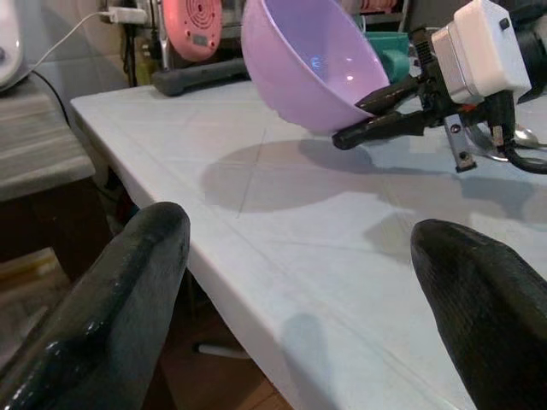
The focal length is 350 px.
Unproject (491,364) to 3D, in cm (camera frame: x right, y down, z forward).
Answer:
(4.2, 3.1, 6.6)

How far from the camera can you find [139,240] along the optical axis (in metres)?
0.073

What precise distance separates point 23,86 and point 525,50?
788 mm

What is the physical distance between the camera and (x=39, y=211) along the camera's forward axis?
34.0 cm

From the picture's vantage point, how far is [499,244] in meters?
0.076

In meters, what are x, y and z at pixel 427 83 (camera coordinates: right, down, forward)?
(0.098, -0.079, 0.222)

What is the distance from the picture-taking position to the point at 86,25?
85.8 cm

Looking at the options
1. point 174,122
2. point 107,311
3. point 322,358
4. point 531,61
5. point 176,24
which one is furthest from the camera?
point 176,24

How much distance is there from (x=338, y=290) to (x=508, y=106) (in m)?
0.138

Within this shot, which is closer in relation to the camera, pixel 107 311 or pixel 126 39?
pixel 107 311

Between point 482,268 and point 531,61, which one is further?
point 531,61

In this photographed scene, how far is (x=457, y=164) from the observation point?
0.233 meters

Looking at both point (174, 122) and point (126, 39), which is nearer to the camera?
point (174, 122)

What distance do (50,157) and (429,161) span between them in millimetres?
377

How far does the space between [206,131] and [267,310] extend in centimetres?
28.2

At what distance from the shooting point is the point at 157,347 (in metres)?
0.078

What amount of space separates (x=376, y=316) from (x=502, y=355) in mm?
105

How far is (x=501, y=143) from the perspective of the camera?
0.196 m

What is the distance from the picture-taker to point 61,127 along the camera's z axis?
440mm

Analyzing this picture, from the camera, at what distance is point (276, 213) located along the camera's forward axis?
0.810ft

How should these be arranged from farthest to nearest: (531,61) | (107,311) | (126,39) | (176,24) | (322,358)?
(126,39) > (176,24) > (531,61) > (322,358) > (107,311)

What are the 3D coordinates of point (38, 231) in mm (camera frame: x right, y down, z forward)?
(-249, 27, 352)

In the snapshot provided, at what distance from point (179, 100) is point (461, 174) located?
42.7 centimetres
